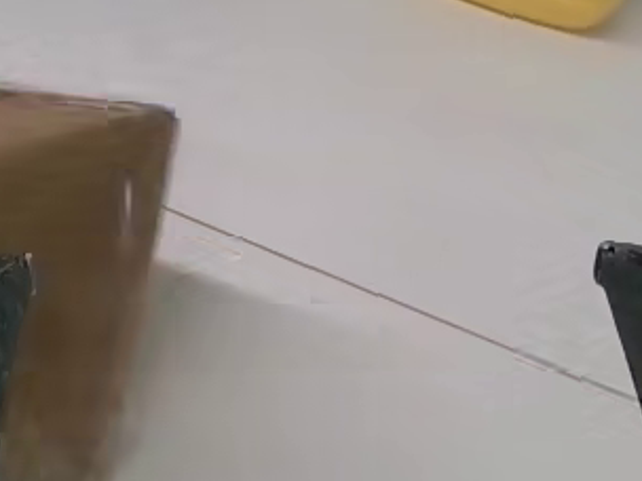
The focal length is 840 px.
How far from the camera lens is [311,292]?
0.300 meters

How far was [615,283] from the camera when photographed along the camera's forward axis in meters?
0.106

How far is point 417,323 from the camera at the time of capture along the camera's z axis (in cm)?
29.6

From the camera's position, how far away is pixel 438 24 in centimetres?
49.7

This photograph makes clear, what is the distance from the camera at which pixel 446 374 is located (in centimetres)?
28.0

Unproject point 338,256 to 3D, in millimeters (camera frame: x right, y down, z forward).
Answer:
(6, 6, 316)

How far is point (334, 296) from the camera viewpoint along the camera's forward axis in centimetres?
30.0

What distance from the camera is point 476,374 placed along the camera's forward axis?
0.926 ft

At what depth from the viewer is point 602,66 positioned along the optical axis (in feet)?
1.593

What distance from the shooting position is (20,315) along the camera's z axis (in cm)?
9.8
